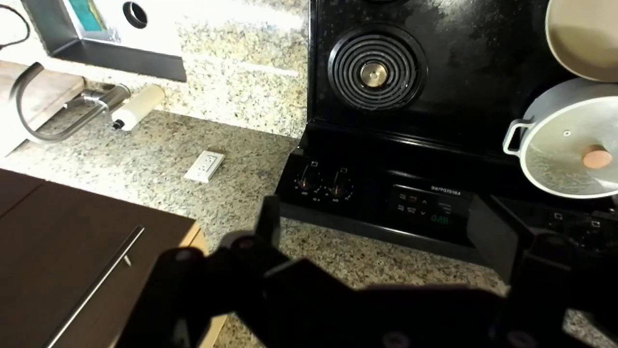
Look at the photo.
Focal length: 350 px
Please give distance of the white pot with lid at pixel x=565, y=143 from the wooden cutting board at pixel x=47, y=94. 134.8 centimeters
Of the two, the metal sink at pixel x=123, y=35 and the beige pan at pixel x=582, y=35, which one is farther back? the metal sink
